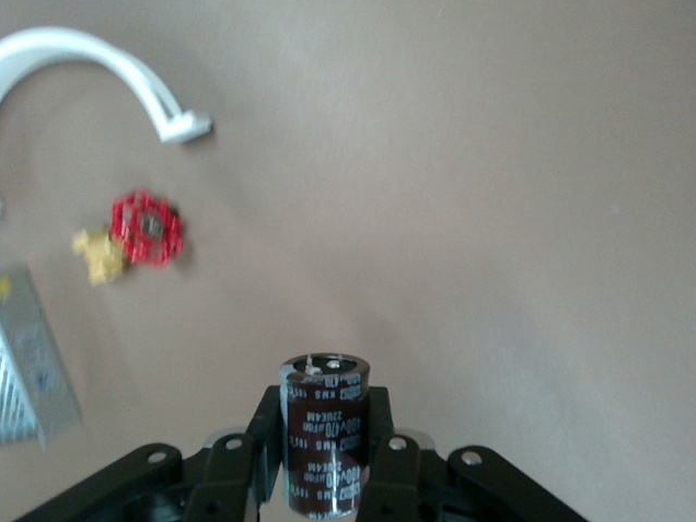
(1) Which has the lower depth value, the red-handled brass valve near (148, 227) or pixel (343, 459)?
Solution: Pixel (343, 459).
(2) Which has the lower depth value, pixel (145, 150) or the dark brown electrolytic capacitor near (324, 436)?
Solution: The dark brown electrolytic capacitor near (324, 436).
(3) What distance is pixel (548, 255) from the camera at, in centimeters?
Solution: About 29.4 cm.
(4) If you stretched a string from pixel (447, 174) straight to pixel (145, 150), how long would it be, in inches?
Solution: About 8.4 in.
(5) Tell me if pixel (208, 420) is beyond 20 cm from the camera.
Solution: Yes.
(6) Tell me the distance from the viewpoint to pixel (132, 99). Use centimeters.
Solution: About 29.8 cm.
